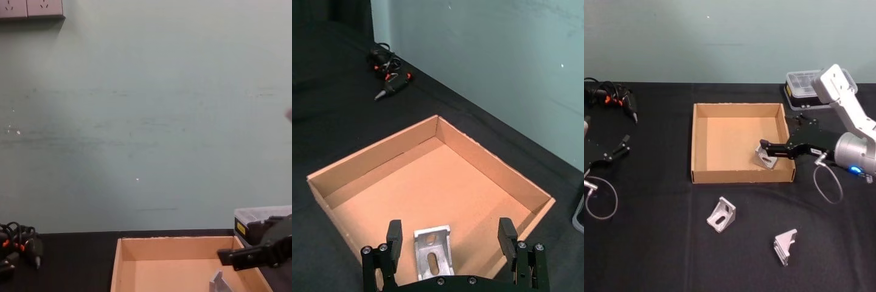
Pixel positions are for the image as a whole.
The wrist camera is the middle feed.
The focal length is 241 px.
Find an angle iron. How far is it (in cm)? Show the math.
Location: (433, 251)
Edges: (415, 254), (450, 251)
Apparent span = sqrt((450 - 415)**2 + (254 - 251)**2) = 35 px
Real span ~ 3.5 cm
Depth = focal length * real span / apparent span = 241 * 3.5 / 35 = 24.1 cm
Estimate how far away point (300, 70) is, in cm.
49.7
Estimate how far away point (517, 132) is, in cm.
42.5
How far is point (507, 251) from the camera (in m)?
0.143
